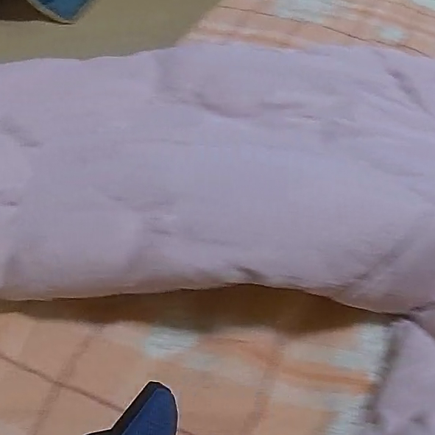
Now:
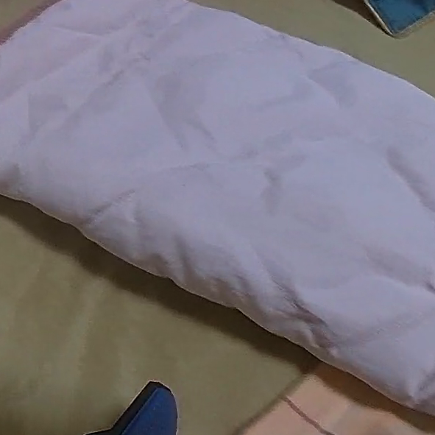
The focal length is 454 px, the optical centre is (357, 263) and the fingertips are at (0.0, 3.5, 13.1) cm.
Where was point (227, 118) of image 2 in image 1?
out of view
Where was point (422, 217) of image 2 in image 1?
[15, 155]
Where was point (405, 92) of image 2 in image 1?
[37, 67]
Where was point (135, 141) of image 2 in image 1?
out of view
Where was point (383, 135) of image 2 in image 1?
[0, 111]
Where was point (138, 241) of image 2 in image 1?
out of view
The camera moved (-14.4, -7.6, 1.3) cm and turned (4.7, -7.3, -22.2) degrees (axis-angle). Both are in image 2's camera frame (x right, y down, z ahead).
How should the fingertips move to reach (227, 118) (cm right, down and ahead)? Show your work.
In image 1: out of view, so can't triangulate
Depth ≈ 17.0 cm
Right of the camera ≈ -5.2 cm
Down from the camera ≈ -5.8 cm
Offset = (right, down, depth) - fingertips = (-5.2, -5.8, 17.0) - (0.0, 3.5, 13.1) = (-5.2, -9.3, 3.9) cm
Would closing now pinch that exact spot? no
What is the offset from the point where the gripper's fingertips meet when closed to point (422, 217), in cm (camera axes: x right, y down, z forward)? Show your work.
In image 1: (15, 155)
Lens distortion: too large to triangulate
Depth ≈ 17.6 cm
Right of the camera = (x - centre x) * depth / focal length = (422 - 357) * 17.6 / 454 = 2.5 cm
Down from the camera = (y - centre y) * depth / focal length = (217 - 263) * 17.6 / 454 = -1.8 cm
Offset = (right, down, depth) - fingertips = (2.5, -1.8, 17.6) - (0.0, 3.5, 13.1) = (2.5, -5.3, 4.5) cm
Would closing now pinch that exact spot? no
